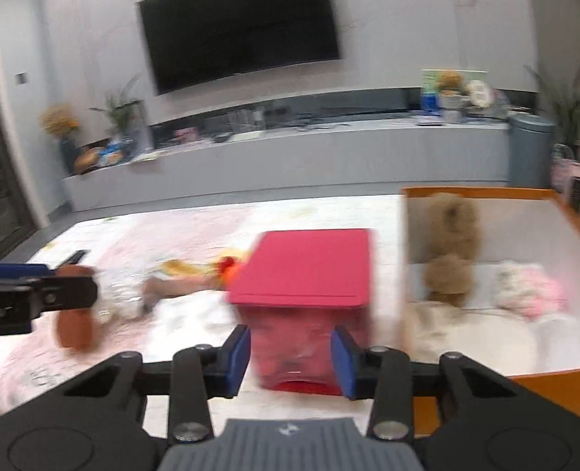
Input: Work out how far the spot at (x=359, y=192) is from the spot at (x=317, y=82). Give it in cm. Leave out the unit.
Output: 68.6
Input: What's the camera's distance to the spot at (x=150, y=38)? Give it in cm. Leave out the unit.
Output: 173.8
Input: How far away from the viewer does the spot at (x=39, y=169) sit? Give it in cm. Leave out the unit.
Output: 219.0
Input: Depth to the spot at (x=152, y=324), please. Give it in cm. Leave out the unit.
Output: 42.1
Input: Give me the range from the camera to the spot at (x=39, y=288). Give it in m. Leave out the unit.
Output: 0.148
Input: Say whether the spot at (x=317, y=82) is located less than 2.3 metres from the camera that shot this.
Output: yes
